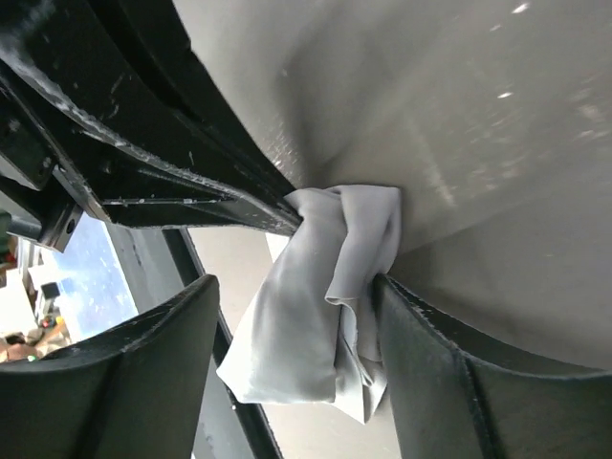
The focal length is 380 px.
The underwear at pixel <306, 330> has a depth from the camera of 14.4cm.
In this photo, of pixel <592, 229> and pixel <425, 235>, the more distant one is pixel <425, 235>.
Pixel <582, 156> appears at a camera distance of 9.5cm.
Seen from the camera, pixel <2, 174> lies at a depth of 10.0cm.
